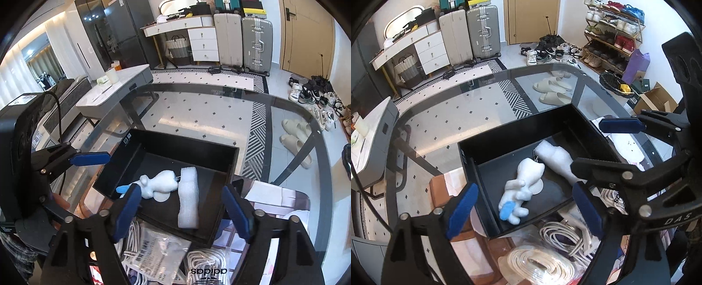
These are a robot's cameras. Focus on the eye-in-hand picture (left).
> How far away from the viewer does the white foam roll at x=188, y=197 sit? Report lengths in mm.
170 mm.
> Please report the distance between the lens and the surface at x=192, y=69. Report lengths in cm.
149.9 cm.
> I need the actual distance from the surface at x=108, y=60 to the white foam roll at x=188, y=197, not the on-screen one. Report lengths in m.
2.944 m.
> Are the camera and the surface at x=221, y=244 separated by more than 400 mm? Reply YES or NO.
NO.
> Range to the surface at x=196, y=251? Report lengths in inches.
5.4 in.
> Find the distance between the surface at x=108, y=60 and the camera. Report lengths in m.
1.909 m.
